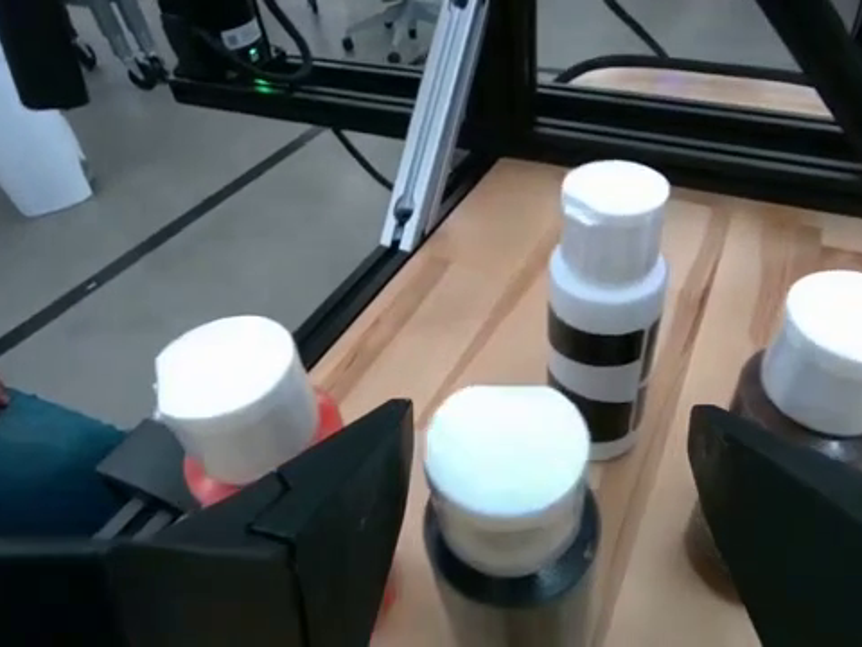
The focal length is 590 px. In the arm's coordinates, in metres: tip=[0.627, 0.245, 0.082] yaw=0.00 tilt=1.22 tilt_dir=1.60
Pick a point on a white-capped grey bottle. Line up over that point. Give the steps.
White-capped grey bottle: pixel (507, 486)
Going straight down, the gripper lands at: (556, 426)
Offset right in the picture: about -0.009 m
Offset up in the picture: about -0.020 m
Picture right, in the arm's axes = (cos(yaw), sin(yaw)) = (cos(0.00), sin(0.00)) = (1.000, 0.000)
Picture up, in the arm's axes = (-sin(yaw), cos(yaw)) = (0.000, 1.000)
Move = offset right * picture right + offset up * picture up = -0.009 * (1.000, 0.000) + (-0.020) * (0.000, 1.000) = (-0.009, -0.020) m
Goal = tip + move = (0.627, 0.245) + (-0.009, -0.020) = (0.618, 0.225) m
Distance to move = sqrt((-0.009)^2 + (-0.020)^2) = 0.022 m
Already lined up (within 0.02 m)? 0.022 >= 0.02, so no
